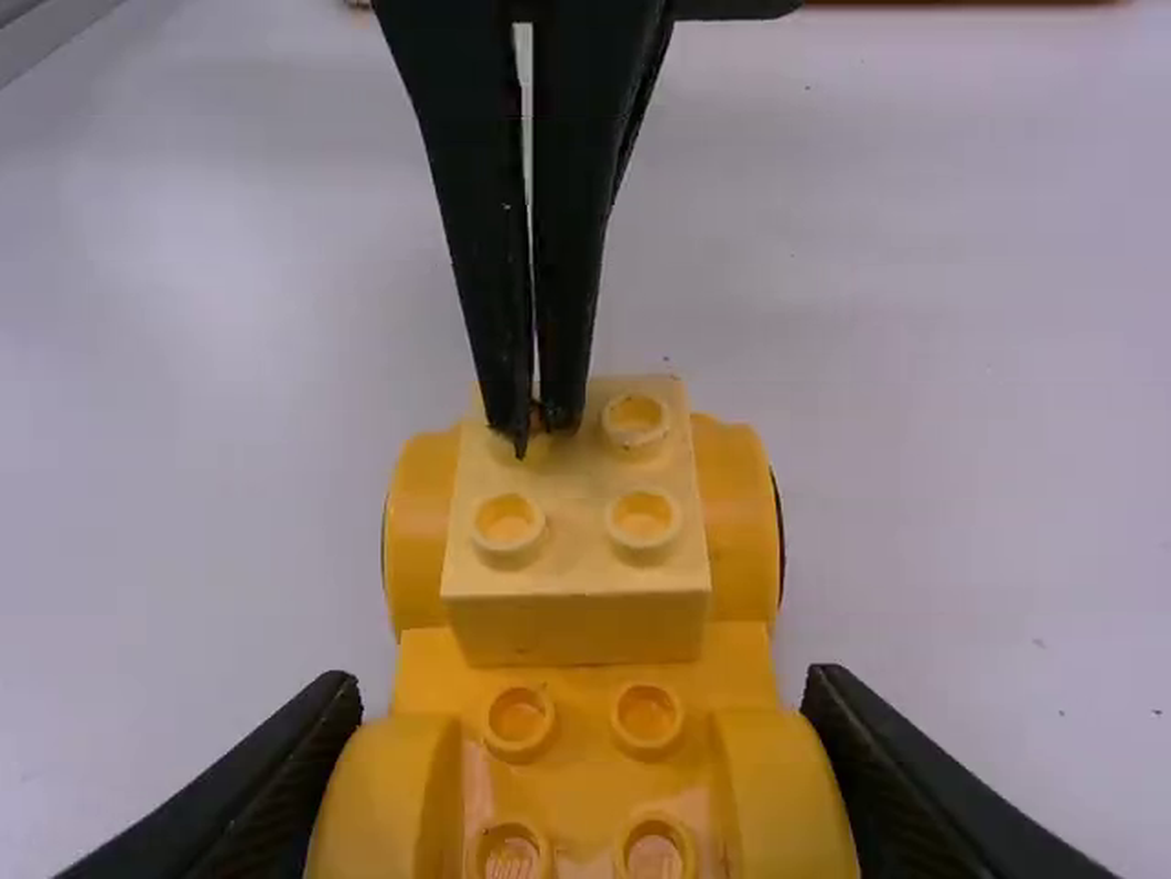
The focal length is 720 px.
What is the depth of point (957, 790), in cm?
6.2
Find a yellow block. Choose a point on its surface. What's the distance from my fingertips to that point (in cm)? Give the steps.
Where the fingertips would meet: pixel (592, 711), depth: about 9.5 cm
Yellow block: pixel (575, 563), depth: about 8.4 cm
Ahead = object depth - fingertip depth = 8.4 - 9.5 = -1.1 cm
Right of the fingertips: about -0.2 cm
Down from the fingertips: about -2.1 cm
Straight-line distance = sqrt(ahead^2 + right^2 + down^2) = sqrt((-1.1)^2 + (-0.2)^2 + (-2.1)^2) = 2.4 cm
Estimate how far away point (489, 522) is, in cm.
8.9
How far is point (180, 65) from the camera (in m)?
0.286
